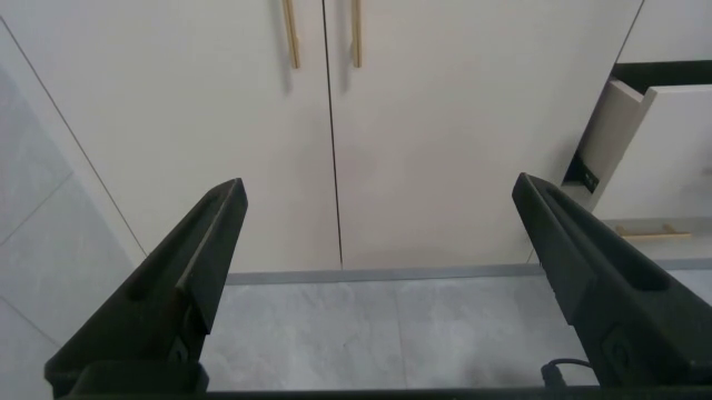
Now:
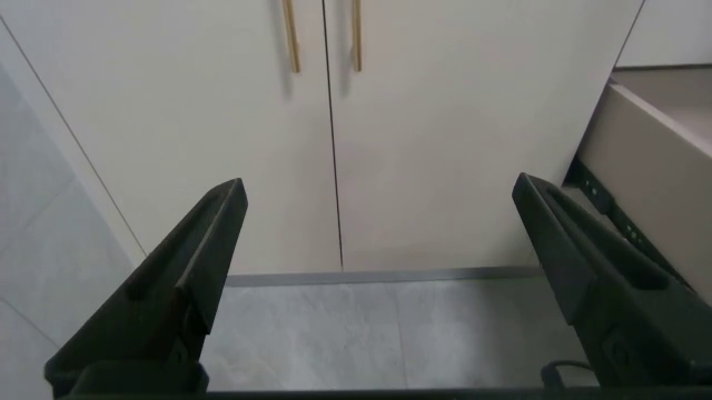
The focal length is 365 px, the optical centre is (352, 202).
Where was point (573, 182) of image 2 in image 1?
[573, 180]
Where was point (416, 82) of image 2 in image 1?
[416, 80]
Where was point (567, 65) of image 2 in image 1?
[568, 61]
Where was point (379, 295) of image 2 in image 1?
[379, 293]
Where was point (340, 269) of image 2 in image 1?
[340, 267]
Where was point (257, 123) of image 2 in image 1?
[256, 121]
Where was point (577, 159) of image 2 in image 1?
[578, 157]
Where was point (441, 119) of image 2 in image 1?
[441, 116]
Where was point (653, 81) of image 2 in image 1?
[654, 78]
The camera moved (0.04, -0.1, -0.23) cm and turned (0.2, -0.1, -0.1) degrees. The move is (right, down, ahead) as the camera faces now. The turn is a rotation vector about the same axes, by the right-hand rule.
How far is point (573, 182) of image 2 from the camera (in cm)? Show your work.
Match in image 1: (573, 180)
Lens distortion: small
Without the rotation = (573, 180) rotated by (-0.2, 0.1, 0.1) degrees = (574, 182)
Shift in x = 574 - 573 = 1 px, too small to triangulate
Estimated depth ≈ 63.0 cm
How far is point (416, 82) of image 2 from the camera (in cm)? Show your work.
Match in image 1: (416, 80)
Lens distortion: small
Without the rotation = (416, 80) rotated by (-0.2, 0.1, 0.1) degrees = (417, 81)
Shift in x = 417 - 416 = 1 px, too small to triangulate
Estimated depth ≈ 50.6 cm
